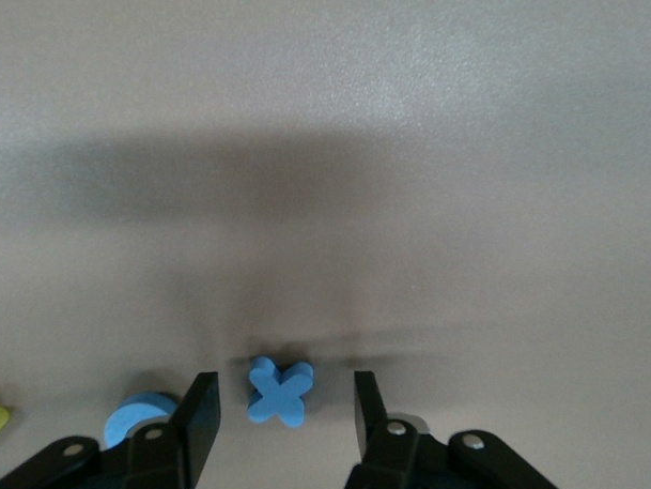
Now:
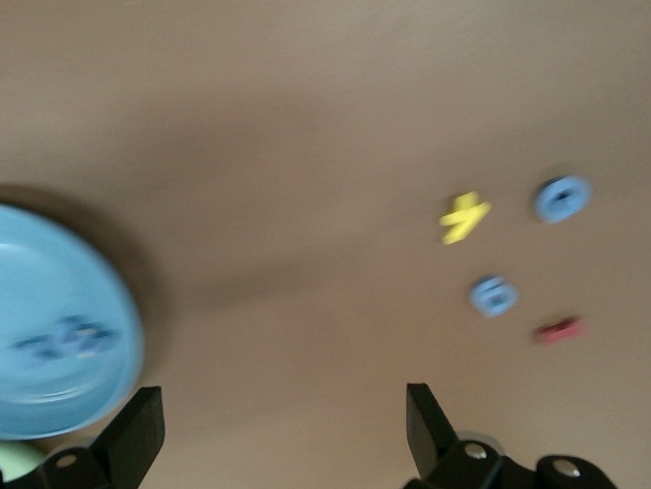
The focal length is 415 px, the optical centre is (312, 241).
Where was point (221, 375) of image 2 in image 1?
out of view
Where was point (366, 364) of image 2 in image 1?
out of view
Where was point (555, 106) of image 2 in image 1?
[120, 274]
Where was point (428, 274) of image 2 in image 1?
out of view
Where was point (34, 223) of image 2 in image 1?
out of view
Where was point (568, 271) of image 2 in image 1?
out of view
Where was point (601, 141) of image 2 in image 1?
[217, 351]
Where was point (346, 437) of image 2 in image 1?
out of view
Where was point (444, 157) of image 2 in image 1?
out of view
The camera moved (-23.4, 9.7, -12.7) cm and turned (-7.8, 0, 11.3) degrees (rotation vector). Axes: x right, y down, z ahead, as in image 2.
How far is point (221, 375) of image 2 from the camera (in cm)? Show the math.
Match in image 1: out of view, so can't triangulate
Depth by eye ≈ 34.9 cm
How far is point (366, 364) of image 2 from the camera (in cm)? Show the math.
Match in image 1: out of view, so can't triangulate
Depth by eye ≈ 35.4 cm
